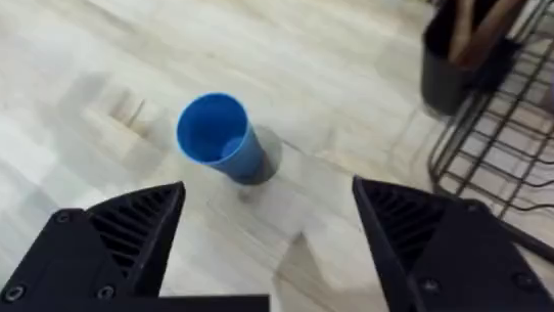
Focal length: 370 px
<question>nearer the camera? the rack located at (525, 150) or point (200, 45)
Answer in a sentence.</question>
<answer>Between the rack located at (525, 150) and point (200, 45), the lens is nearest to the rack located at (525, 150).</answer>
<question>The cup located at (221, 141) from the rack located at (525, 150), distance, in inches? Answer in a sentence.</question>
<answer>The segment joining the cup located at (221, 141) and the rack located at (525, 150) has a length of 13.1 in.</answer>
<question>Work out how far point (49, 109) is from the camera's viewpoint. (in inches) Tell me briefly.</question>
<answer>The distance between the lens and point (49, 109) is 21.6 in.</answer>
<question>From the camera, how far is the cup located at (221, 141), in inches? Answer in a sentence.</question>
<answer>Relative to the camera, the cup located at (221, 141) sits at a depth of 18.0 in.</answer>
<question>Give me the range from the camera to point (110, 127). (in inches) Tell me briefly.</question>
<answer>Point (110, 127) is at a depth of 20.3 in.</answer>
<question>I'd like the distance from the camera to point (223, 116). (in inches) Tell me briefly.</question>
<answer>The distance from the camera to point (223, 116) is 16.2 in.</answer>
<question>So how far away from us is point (333, 191) in this picture, in inches? Tell me briefly.</question>
<answer>The distance from the camera to point (333, 191) is 16.8 in.</answer>
<question>What distance is there between point (49, 109) and point (200, 45), in inches? Tell me briefly.</question>
<answer>The estimated distance from point (200, 45) to point (49, 109) is 9.8 in.</answer>
